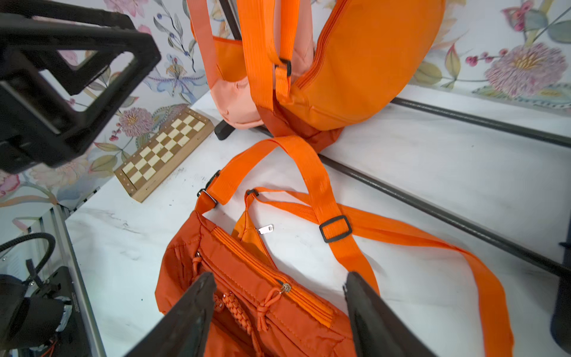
Would you need to subtract from the strap at (x=373, y=227)'s x-coordinate to reach the centre's x? Yes.
Which word, right or left, makes 'the strap at (x=373, y=227) is not to the ___ of the gripper' false from the camera's view? Right.
